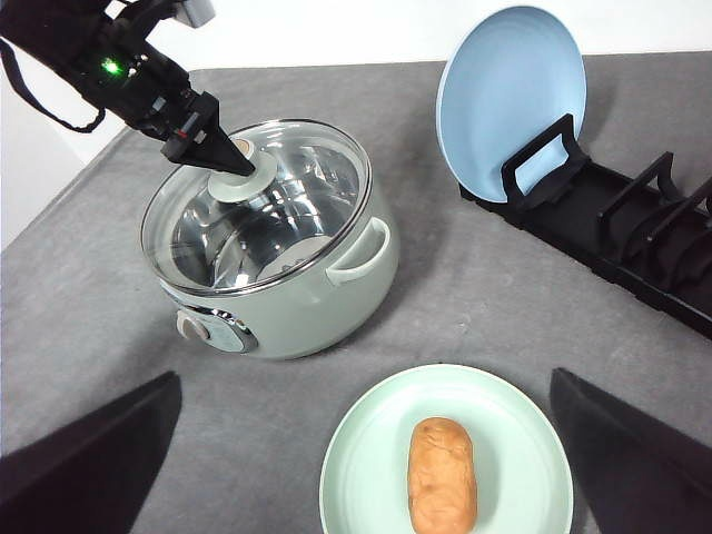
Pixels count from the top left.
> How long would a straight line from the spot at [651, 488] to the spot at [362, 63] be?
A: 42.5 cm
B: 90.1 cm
B: 90.1 cm
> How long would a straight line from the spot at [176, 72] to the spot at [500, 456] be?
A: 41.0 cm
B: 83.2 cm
A: 41.0 cm
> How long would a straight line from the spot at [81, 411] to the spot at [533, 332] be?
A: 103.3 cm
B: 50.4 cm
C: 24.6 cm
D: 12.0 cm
B: 50.4 cm
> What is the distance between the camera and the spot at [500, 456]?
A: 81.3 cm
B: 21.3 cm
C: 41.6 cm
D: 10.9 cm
C: 41.6 cm
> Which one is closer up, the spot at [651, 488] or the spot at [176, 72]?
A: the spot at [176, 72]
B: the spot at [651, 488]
B: the spot at [651, 488]
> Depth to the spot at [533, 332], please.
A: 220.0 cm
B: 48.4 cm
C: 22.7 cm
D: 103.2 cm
B: 48.4 cm
